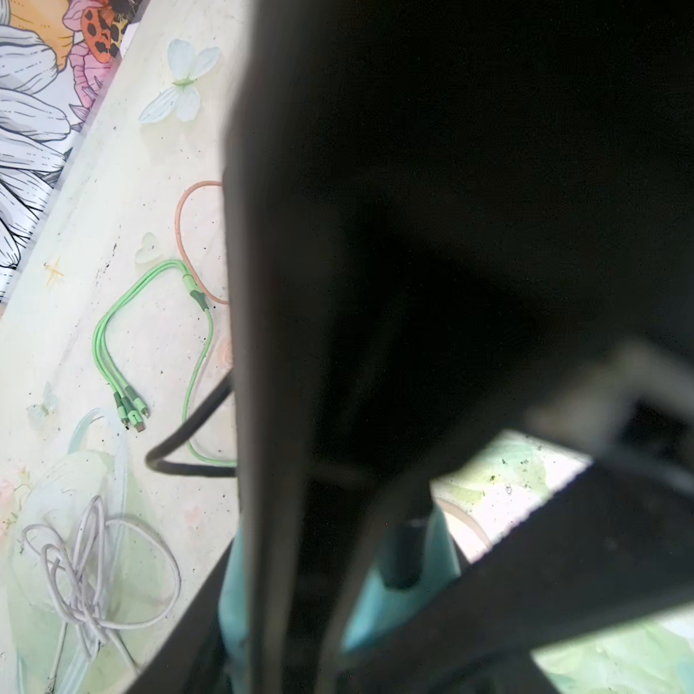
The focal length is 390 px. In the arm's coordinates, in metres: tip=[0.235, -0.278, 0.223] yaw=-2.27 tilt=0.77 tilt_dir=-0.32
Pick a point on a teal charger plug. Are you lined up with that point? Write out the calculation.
Teal charger plug: pixel (440, 556)
Spot straight below the gripper: (433, 476)
Offset right in the picture ~ 0.026 m
Offset up in the picture ~ 0.008 m (measured in the arm's xy plane; from this camera angle, the point appears below the landing spot)
Picture right, in the arm's axes = (cos(yaw), sin(yaw)) = (cos(-2.27), sin(-2.27)) = (-0.644, -0.765)
Picture up, in the arm's axes = (-sin(yaw), cos(yaw)) = (0.765, -0.644)
Move = offset right * picture right + offset up * picture up = 0.026 * (-0.644, -0.765) + 0.008 * (0.765, -0.644) = (-0.011, -0.025) m
New position = tip + move = (0.235, -0.278) + (-0.011, -0.025) = (0.224, -0.303) m
Length of the move = sqrt((-0.011)**2 + (-0.025)**2) = 0.027 m
Lined up (within 0.02 m)? 0.027 >= 0.02, so no
